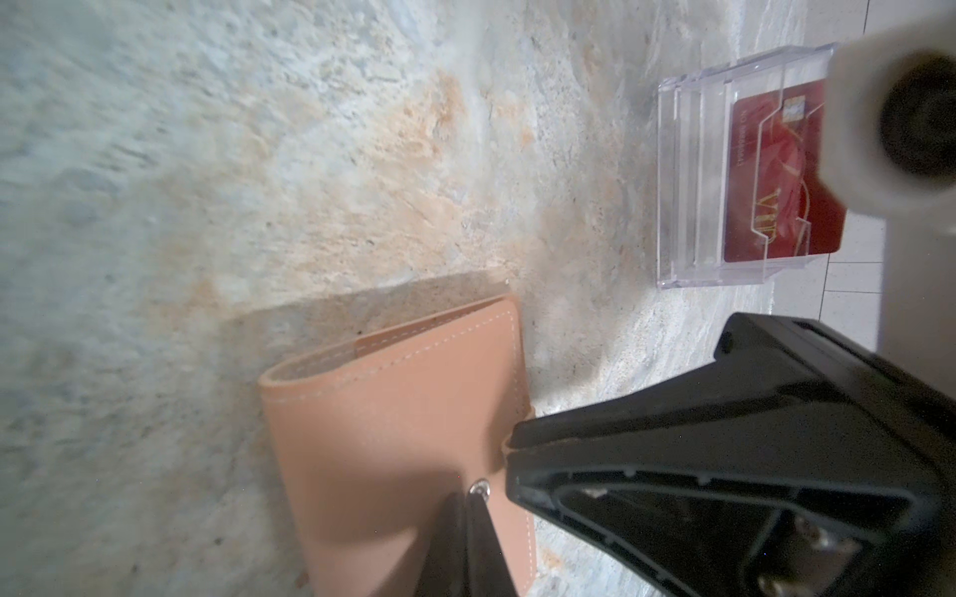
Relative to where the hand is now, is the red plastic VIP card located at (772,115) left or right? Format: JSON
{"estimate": "right"}
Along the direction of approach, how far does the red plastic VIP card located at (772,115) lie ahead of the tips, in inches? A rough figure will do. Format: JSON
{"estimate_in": 5}
